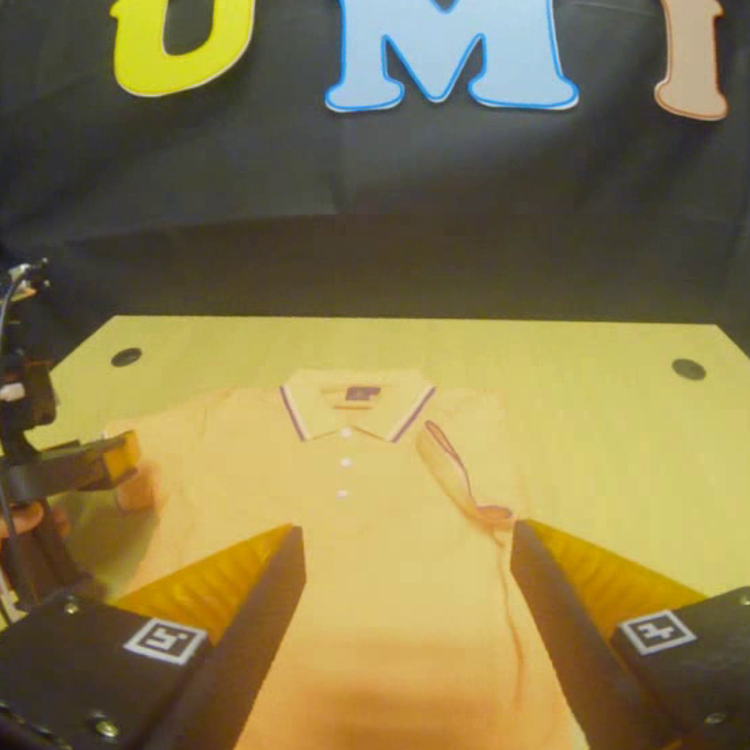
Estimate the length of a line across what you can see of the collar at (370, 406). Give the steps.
Physical size ≈ 15.5 cm
Opposite edges: (285, 406), (423, 406)
Apparent size = 423 - 285 = 138 px
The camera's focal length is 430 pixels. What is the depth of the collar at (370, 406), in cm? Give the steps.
Depth = focal length · physical size / apparent size = 430 · 15.5 / 138 = 48.3 cm
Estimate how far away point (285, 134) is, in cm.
54.3
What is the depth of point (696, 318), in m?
0.641
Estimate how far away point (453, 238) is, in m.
0.608
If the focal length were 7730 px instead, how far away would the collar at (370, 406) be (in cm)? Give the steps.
Depth = focal length · physical size / apparent size = 7730 · 15.5 / 138 = 868.2 cm
